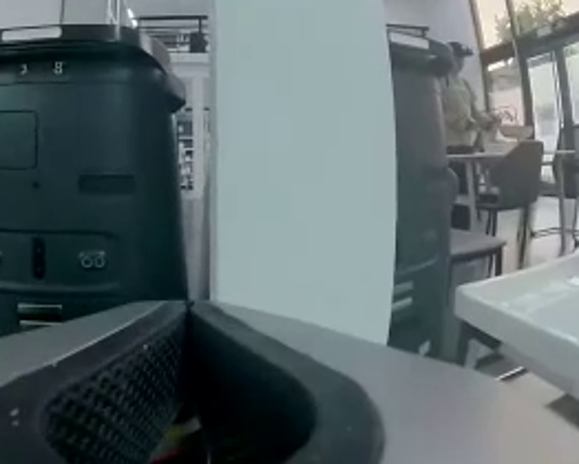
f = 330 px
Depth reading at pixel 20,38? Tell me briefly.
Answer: Maybe 16.6 inches.
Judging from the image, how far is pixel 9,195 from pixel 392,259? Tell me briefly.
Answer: Somewhere around 27.2 inches.
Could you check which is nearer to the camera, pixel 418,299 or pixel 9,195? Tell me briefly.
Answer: It's pixel 9,195.
